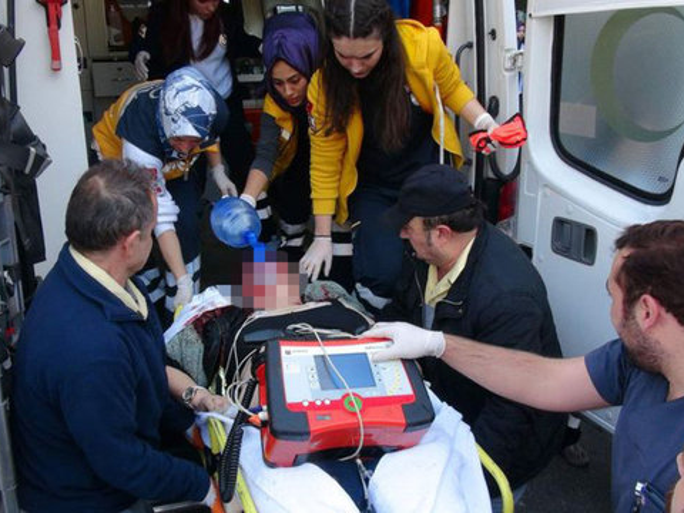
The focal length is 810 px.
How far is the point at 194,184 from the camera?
10.9 feet

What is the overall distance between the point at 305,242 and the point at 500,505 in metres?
1.87

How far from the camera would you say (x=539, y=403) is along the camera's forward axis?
2.10 m

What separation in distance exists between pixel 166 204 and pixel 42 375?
119cm

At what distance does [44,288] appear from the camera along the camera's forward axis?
1856 mm

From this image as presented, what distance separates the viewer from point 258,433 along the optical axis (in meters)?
1.93

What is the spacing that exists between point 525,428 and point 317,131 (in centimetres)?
136

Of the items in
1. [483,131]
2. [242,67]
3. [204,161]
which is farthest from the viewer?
[242,67]

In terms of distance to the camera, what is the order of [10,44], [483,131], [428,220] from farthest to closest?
[483,131]
[428,220]
[10,44]

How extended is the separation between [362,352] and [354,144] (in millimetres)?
1188

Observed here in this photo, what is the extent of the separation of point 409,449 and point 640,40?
1480 mm

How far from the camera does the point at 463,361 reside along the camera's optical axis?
2184 millimetres

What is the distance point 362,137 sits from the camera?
3021 mm

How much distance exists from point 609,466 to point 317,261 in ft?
4.56

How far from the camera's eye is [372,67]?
2821mm

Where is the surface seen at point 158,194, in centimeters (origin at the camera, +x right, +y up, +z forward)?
(-65, 22, 284)

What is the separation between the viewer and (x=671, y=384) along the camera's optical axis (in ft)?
5.70

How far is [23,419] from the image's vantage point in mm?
1822

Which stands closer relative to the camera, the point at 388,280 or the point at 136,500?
the point at 136,500

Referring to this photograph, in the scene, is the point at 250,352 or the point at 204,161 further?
the point at 204,161

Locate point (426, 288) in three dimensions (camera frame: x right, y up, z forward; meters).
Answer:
(0.27, -0.10, 2.54)

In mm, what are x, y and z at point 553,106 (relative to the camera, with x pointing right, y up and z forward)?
(755, 537, 2911)
